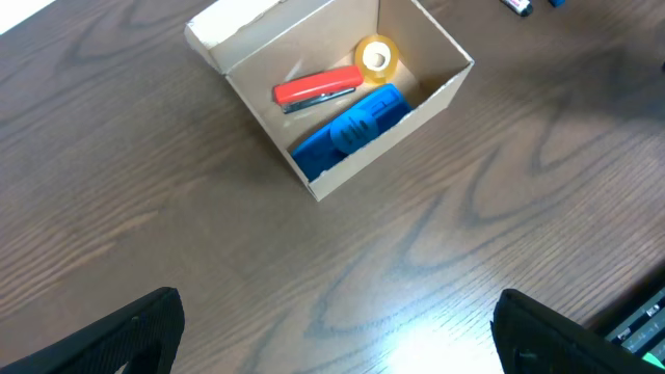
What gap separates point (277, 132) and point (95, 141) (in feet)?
0.766

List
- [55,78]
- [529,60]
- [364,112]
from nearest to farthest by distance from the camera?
1. [364,112]
2. [529,60]
3. [55,78]

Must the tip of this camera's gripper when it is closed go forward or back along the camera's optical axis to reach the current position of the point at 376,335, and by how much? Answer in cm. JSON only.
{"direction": "forward", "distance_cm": 26.0}

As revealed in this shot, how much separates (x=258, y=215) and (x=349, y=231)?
0.106 m

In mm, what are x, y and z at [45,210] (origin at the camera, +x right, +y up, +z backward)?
(-352, -28, -405)

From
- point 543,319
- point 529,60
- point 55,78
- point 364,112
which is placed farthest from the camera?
point 55,78

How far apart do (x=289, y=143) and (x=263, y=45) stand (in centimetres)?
11.9

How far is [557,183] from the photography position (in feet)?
1.228

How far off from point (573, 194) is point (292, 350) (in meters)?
0.351

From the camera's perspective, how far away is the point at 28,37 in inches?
17.99

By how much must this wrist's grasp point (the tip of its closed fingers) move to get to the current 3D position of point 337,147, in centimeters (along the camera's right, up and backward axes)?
(0.3, 7.7, -26.8)

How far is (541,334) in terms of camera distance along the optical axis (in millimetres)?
73

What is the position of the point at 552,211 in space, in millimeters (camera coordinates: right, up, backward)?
(239, -26, -369)

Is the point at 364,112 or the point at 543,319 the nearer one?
the point at 543,319

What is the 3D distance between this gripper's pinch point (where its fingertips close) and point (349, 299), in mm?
283

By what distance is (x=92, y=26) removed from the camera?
0.455 m

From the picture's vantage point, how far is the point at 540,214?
36.9 cm

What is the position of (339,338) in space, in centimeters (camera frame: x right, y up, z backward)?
(0.4, -16.0, -35.6)

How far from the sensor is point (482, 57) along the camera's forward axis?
1.346 feet

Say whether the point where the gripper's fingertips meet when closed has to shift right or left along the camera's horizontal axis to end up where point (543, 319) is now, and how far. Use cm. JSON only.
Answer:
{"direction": "right", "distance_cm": 4.7}

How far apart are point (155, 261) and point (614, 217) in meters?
0.514

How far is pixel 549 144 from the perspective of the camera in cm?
38.3

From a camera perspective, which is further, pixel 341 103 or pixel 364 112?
pixel 341 103

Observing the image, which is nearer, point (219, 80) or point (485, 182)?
point (485, 182)

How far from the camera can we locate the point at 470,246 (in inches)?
14.44

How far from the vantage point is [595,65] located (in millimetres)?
399

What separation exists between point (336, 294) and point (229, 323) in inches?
4.76
